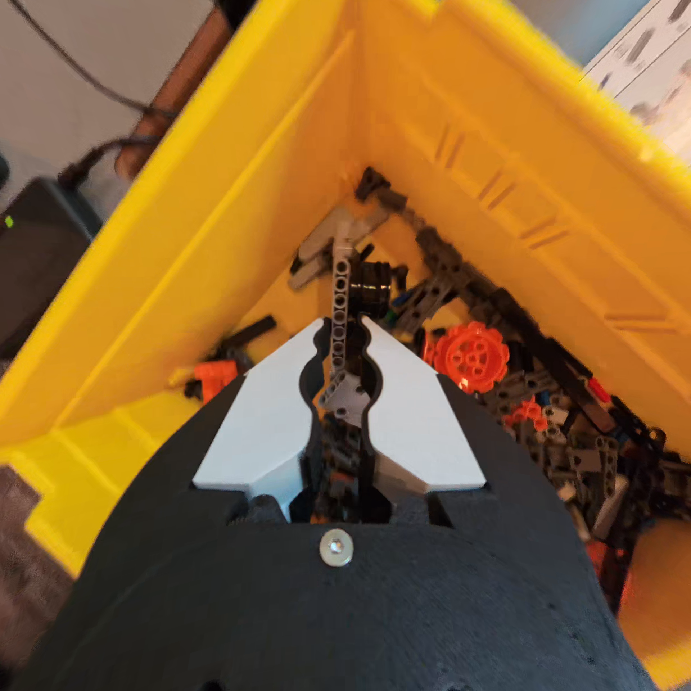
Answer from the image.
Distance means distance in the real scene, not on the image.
The spot at [130, 247] lies at a distance from the spot at [433, 357] of about 14.4 centimeters.
Straight-line distance, the spot at [460, 72] to the spot at [430, 138]: 2.9 centimeters.
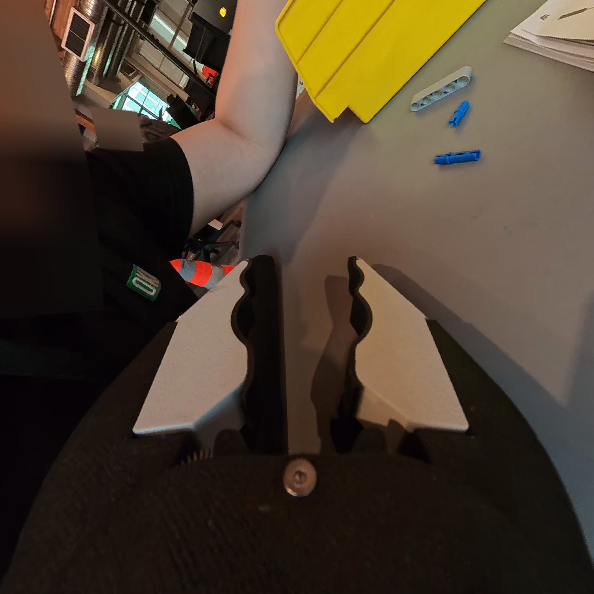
The spot at [497, 154] lies at a distance from the spot at [206, 236] of about 273.7 centimeters.
Straight-line distance, the spot at [446, 115] to the spot at [577, 387]: 16.7 centimeters.
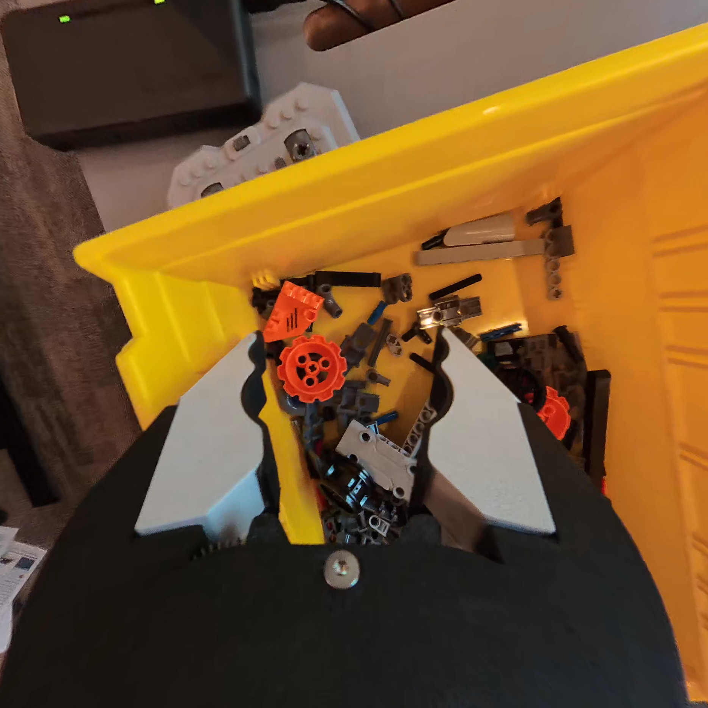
The spot at [594, 263] lies at a distance from the spot at [510, 427] of about 13.0 centimeters.
Straight-line distance, the spot at [211, 348] to the spot at [662, 147]: 19.6 centimeters.
